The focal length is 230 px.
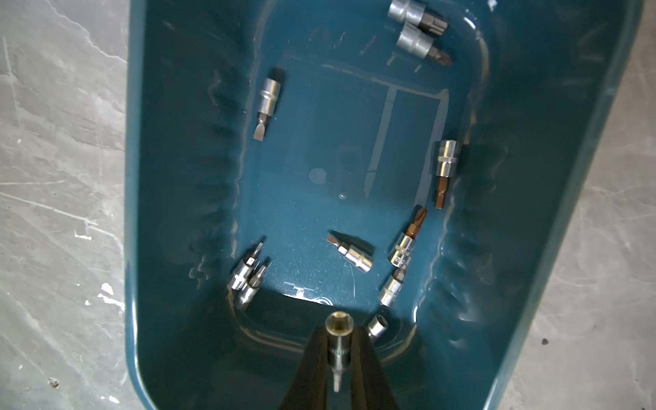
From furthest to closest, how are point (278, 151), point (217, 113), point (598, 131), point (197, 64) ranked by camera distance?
1. point (278, 151)
2. point (217, 113)
3. point (197, 64)
4. point (598, 131)

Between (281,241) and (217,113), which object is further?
(281,241)

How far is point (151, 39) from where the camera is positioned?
8.2 cm

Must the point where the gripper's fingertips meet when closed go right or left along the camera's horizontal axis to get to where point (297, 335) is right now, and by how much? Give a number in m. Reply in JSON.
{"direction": "left", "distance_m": 0.027}

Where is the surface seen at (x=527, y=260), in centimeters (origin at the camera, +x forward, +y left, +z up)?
(9.1, -7.6, -2.0)

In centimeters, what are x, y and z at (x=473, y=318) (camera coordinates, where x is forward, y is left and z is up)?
(11.3, -6.8, -5.2)

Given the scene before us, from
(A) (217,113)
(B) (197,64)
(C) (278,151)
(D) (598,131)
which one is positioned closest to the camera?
(D) (598,131)

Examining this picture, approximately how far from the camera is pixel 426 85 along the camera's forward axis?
13.6 centimetres

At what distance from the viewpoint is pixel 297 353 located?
16.5 centimetres

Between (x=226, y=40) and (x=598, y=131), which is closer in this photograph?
(x=598, y=131)

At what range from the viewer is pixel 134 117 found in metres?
0.085

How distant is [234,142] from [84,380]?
0.753 feet

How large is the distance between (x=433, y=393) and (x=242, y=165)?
0.167 m

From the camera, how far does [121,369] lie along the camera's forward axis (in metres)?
0.187

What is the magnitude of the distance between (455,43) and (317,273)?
0.155 metres

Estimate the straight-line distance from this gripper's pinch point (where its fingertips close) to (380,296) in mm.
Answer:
70

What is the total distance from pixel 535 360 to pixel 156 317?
0.248 m

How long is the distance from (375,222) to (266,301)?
94 mm

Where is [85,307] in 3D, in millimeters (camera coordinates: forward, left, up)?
(179, 193, -74)

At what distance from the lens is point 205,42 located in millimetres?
106

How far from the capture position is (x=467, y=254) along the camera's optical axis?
12.6 centimetres

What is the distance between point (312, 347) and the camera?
0.260ft

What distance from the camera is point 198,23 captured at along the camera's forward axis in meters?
0.100

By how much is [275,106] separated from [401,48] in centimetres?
8.0

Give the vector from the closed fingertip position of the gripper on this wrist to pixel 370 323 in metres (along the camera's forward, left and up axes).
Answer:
(0.067, -0.025, -0.027)

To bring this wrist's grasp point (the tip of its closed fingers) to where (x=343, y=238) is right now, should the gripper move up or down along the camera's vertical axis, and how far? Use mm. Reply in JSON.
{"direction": "up", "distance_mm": 30}

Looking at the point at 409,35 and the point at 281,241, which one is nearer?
the point at 409,35
